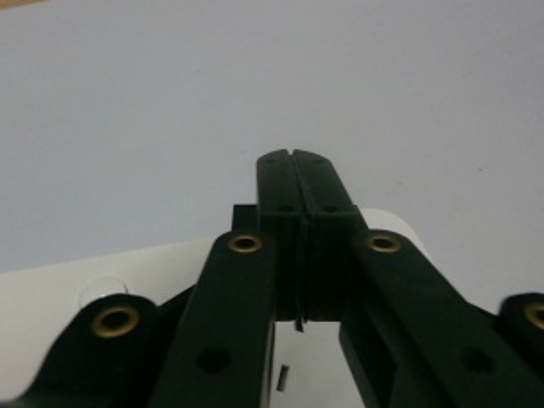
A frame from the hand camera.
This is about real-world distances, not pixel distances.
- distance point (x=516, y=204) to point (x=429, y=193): 1.8 in
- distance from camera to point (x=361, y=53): 11.4 in
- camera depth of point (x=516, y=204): 8.3 in
